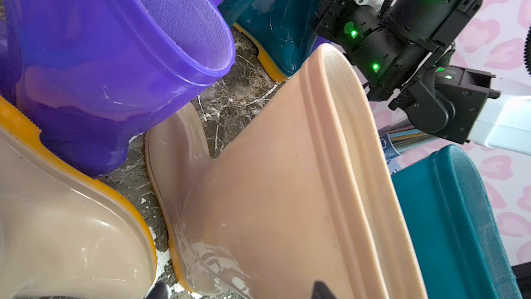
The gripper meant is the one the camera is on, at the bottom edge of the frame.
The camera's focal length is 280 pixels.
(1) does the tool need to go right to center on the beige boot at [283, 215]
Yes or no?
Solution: Yes
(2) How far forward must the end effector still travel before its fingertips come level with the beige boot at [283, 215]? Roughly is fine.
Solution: 8 centimeters
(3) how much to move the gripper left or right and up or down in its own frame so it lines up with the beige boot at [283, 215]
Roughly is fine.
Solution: Right 3 centimeters, down 4 centimeters
